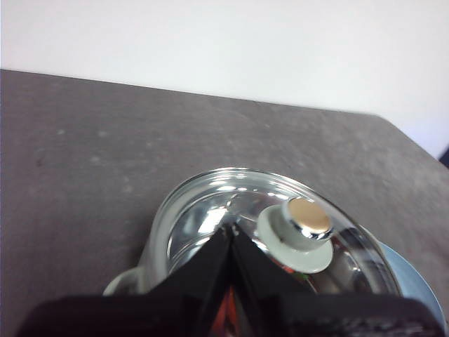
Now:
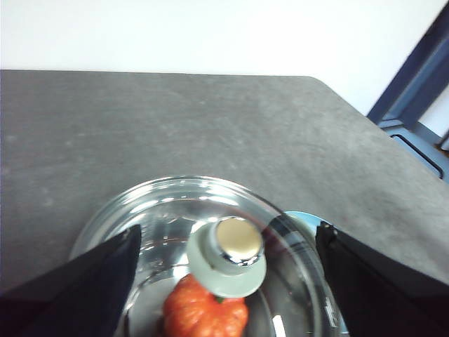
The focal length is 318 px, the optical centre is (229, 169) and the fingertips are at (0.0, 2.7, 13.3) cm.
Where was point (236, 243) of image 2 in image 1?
[307, 219]
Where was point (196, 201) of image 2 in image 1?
[263, 196]
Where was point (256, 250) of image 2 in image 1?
[326, 229]
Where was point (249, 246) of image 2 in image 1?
[319, 223]
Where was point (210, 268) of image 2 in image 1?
[279, 241]
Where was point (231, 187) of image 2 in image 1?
[298, 188]
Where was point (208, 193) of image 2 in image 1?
[276, 190]
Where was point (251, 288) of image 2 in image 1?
[317, 265]
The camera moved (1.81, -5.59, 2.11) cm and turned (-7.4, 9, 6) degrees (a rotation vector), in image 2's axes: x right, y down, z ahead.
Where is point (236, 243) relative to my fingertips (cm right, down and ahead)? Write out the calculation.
Match in image 1: (307, 219)
Lens distortion: small
Without the rotation = (307, 219) rotated by (7.4, -9, -6) degrees = (258, 171)
Shift in y = 171 - 243 = -72 px
Pixels from centre = 171 - 169 = 2 px
Depth = (focal length · move down - pixels from centre · move ahead) / shift = (318 · (-5.59) - 2 · 2.11) / (-72) = (-1777.62 - 4.22) / (-72) = -1781.84 / (-72) = 24.7 cm
Right of the camera = (x - centre x) · depth / focal length = (236 - 229) · 24.7 / 318 = 0.5 cm
Down from the camera = (y - centre y) · depth / focal length = (243 - 169) · 24.7 / 318 = 5.7 cm
Offset = (right, down, depth) - fingertips = (0.5, 5.7, 24.7) - (0.0, 2.7, 13.3) = (0.5, 3.0, 11.4) cm
Between the fingers? no
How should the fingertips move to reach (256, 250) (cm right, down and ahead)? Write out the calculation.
Match in image 1: (326, 229)
Lens distortion: small
Without the rotation = (326, 229) rotated by (7.4, -9, -6) degrees = (276, 179)
Shift in y = 179 - 250 = -71 px
Pixels from centre = 179 - 169 = 10 px
Depth = (focal length · move down - pixels from centre · move ahead) / shift = (318 · (-5.59) - 10 · 2.11) / (-71) = (-1777.62 - 21.1) / (-71) = -1798.72 / (-71) = 25.3 cm
Right of the camera = (x - centre x) · depth / focal length = (256 - 229) · 25.3 / 318 = 2.1 cm
Down from the camera = (y - centre y) · depth / focal length = (250 - 169) · 25.3 / 318 = 6.4 cm
Offset = (right, down, depth) - fingertips = (2.1, 6.4, 25.3) - (0.0, 2.7, 13.3) = (2.1, 3.7, 12.0) cm
Between the fingers? no
